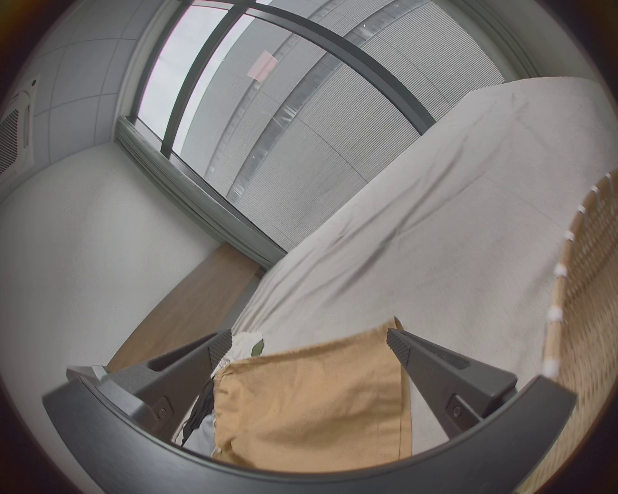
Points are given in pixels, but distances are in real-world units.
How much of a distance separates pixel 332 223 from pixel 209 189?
114.5cm

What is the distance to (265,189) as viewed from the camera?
120.3 centimetres

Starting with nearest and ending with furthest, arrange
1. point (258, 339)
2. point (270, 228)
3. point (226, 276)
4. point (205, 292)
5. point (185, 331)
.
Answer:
point (258, 339) < point (185, 331) < point (205, 292) < point (226, 276) < point (270, 228)

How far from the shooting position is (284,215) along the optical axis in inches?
50.26

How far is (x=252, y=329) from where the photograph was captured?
0.653m

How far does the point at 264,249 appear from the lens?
136.6 cm

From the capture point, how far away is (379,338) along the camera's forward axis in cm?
19.2

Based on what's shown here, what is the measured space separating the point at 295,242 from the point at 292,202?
337 millimetres

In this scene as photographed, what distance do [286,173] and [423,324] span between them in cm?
116.0

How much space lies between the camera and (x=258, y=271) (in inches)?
58.69

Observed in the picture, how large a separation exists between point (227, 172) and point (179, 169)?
46.2cm

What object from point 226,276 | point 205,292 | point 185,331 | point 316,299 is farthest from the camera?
point 226,276

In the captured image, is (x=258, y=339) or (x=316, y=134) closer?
(x=258, y=339)

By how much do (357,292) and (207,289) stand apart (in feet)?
3.705

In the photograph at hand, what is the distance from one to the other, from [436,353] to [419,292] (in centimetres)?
17.5

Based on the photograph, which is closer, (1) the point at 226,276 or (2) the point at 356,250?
(2) the point at 356,250

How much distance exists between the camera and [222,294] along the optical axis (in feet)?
3.640

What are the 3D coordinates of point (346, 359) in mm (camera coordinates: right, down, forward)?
(54, 161, 212)

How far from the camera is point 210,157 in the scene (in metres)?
1.173

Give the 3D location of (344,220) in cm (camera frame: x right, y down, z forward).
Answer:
(15.6, -12.1, 73.0)

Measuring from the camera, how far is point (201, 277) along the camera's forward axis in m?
1.086

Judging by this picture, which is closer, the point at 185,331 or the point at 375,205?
the point at 375,205

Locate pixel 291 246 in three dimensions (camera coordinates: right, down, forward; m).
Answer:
(-0.145, -0.014, 1.396)
